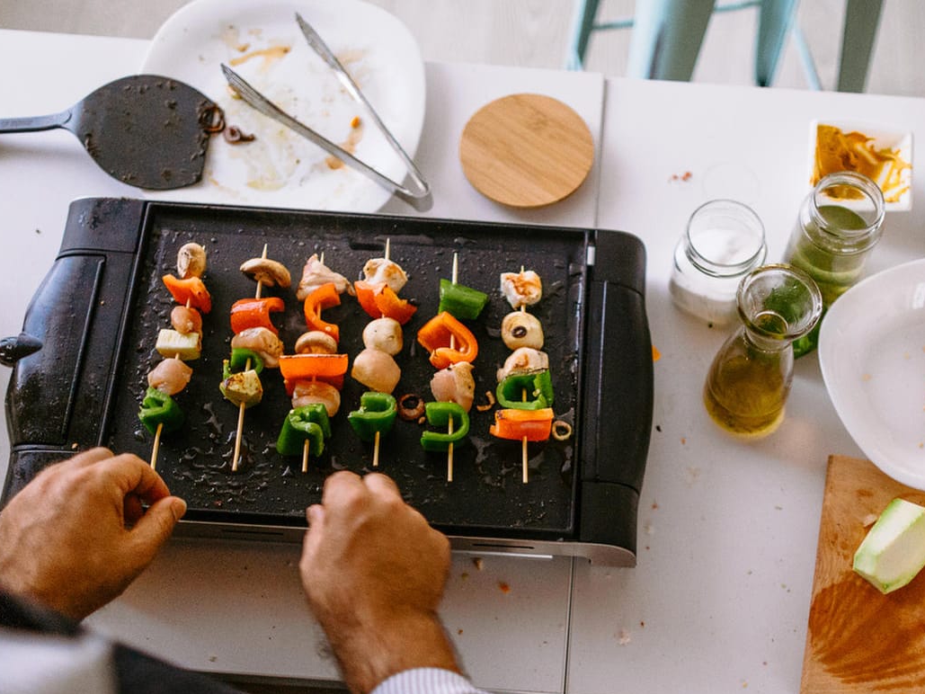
Based on the photo, the length of the metal tongs is estimated at 224 millimetres.
